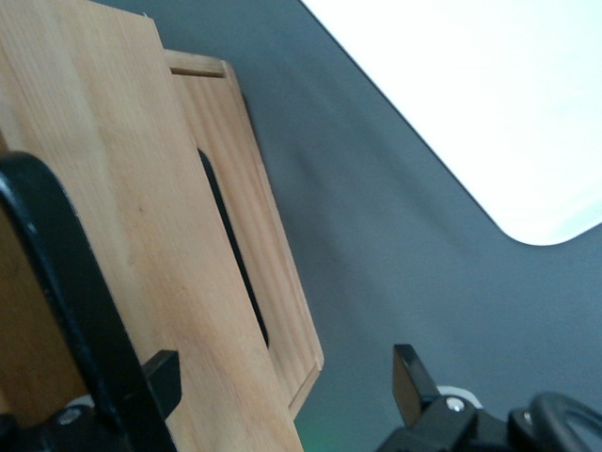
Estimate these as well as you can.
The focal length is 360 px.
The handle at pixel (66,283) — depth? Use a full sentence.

The handle at pixel (66,283) appears at a camera distance of 8.2 centimetres.

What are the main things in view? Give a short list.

Wooden furniture or box, black gripper parts, grey surface, bright white panel

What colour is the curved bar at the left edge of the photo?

Black

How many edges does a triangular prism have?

Nine

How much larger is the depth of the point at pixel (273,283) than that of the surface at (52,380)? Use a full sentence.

Depth-wise, the point at pixel (273,283) exceeds the surface at (52,380) by 22.8 centimetres.

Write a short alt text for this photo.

Tilted close-up from a robot gripper's camera

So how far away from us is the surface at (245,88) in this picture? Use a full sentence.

From the lens, the surface at (245,88) is about 35.3 centimetres away.

